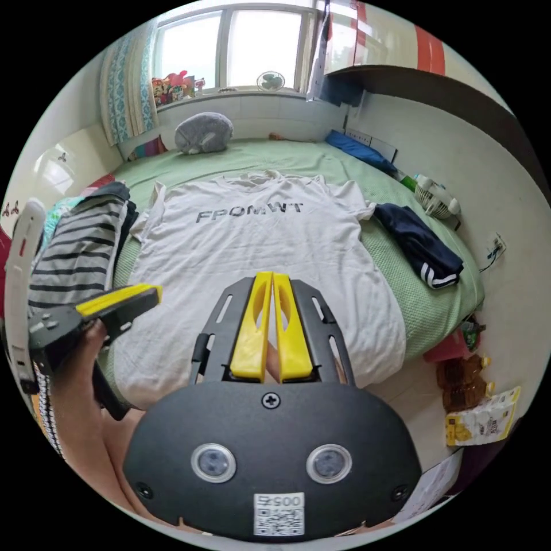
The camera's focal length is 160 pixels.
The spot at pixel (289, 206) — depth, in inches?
Approximately 15.5in
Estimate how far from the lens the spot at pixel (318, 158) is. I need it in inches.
Approximately 28.3in
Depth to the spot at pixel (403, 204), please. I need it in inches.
Approximately 19.2in
